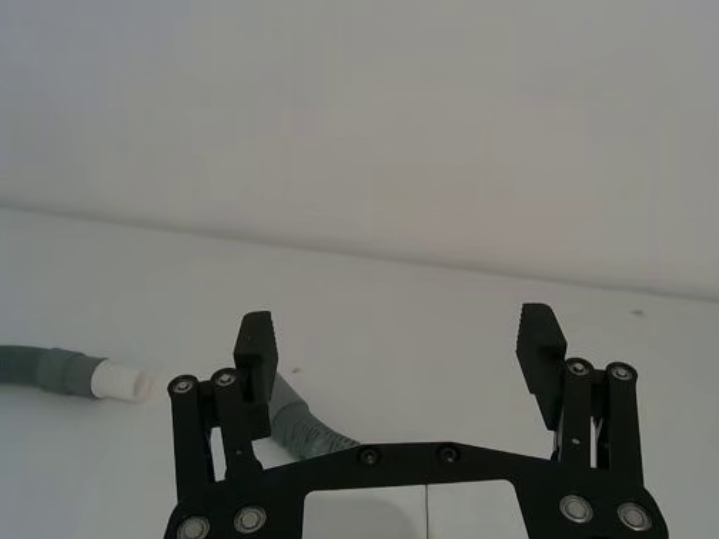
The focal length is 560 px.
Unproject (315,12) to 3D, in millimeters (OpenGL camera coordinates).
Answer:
(-31, 186, -405)

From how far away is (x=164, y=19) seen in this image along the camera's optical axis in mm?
441

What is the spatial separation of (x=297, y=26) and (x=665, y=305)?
358mm

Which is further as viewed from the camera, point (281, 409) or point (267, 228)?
point (267, 228)

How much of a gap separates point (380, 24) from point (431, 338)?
0.228 metres

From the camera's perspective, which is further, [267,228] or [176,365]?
[267,228]

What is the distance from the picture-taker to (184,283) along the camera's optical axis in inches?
18.00

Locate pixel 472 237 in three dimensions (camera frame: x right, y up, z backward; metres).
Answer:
(0.094, 0.027, -0.464)

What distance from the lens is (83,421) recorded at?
0.334 meters

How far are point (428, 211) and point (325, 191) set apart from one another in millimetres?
89

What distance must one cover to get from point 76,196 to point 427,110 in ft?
1.168

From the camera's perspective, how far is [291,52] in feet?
1.395

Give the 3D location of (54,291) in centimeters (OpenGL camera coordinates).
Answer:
(-23.8, -1.7, -44.4)

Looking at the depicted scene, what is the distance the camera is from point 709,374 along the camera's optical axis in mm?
374

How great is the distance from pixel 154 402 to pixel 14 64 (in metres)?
0.343

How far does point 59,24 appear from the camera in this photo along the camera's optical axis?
0.462 m

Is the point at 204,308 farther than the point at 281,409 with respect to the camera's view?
Yes

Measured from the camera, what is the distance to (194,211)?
1.733 ft

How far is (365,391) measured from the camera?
363 millimetres

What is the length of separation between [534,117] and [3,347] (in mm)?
388

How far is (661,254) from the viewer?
0.429m
